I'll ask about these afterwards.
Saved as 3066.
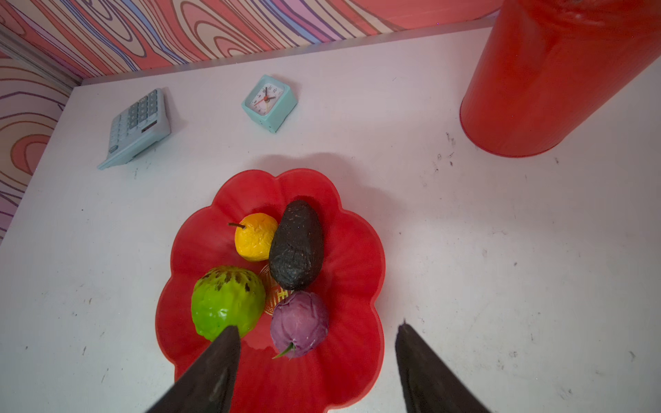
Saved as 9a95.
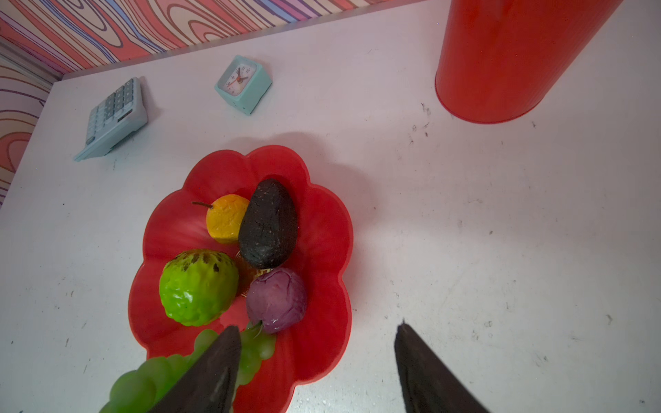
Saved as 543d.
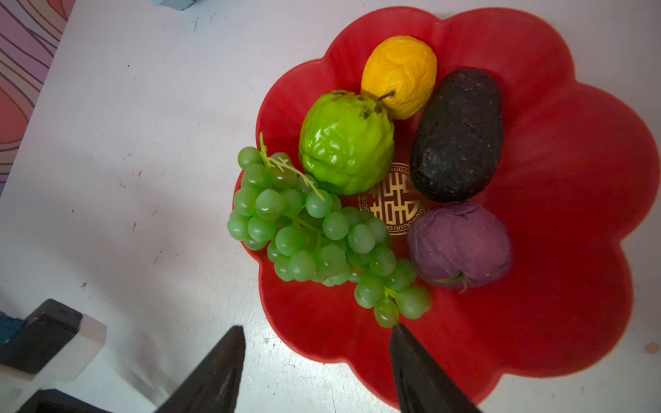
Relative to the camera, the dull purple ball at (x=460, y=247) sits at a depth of thirteen centimetres.
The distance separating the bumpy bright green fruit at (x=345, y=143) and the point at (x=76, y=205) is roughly forty-one centimetres.
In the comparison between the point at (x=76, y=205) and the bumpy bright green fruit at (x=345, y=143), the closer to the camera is the bumpy bright green fruit at (x=345, y=143).
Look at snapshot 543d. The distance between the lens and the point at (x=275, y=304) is seventeen centimetres.
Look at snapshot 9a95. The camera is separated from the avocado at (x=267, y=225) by twenty-two centimetres.
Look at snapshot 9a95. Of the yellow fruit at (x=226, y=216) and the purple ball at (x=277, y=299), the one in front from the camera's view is the purple ball.
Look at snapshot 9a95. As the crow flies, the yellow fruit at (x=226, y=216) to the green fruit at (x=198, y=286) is seven centimetres.
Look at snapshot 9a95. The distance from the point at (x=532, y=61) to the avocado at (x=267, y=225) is twenty-four centimetres.
